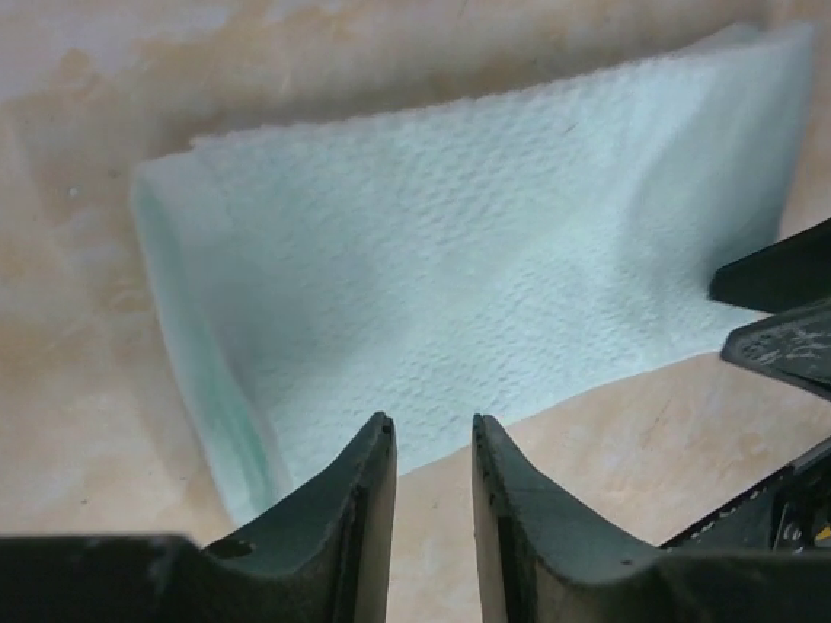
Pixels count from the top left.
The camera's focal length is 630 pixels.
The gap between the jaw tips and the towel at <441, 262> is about 5.6 cm.
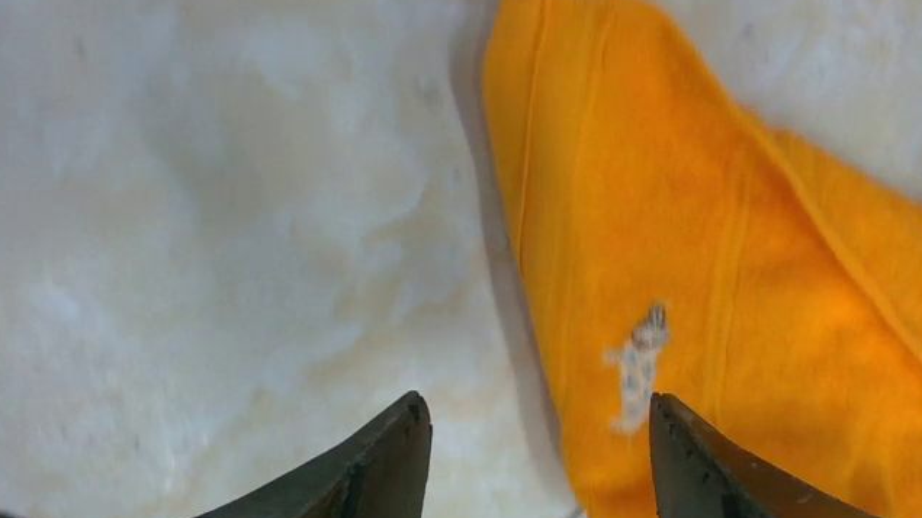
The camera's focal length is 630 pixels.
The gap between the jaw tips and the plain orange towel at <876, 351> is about 16.4 cm.
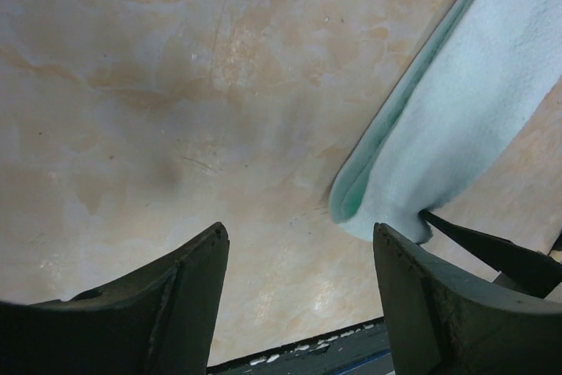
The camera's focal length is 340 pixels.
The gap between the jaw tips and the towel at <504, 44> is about 19.8 cm.
